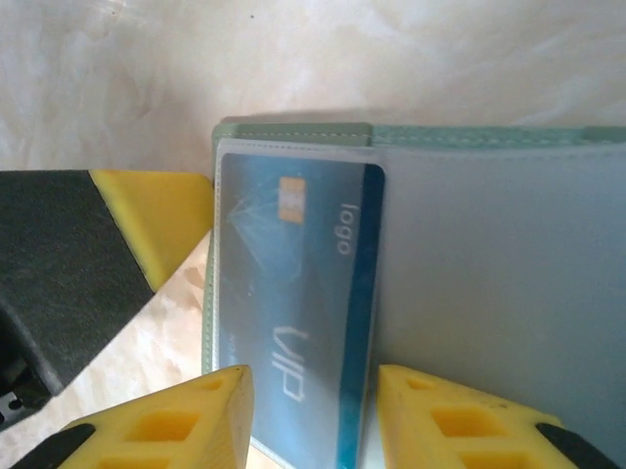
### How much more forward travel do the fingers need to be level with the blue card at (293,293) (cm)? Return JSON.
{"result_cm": 2.3}

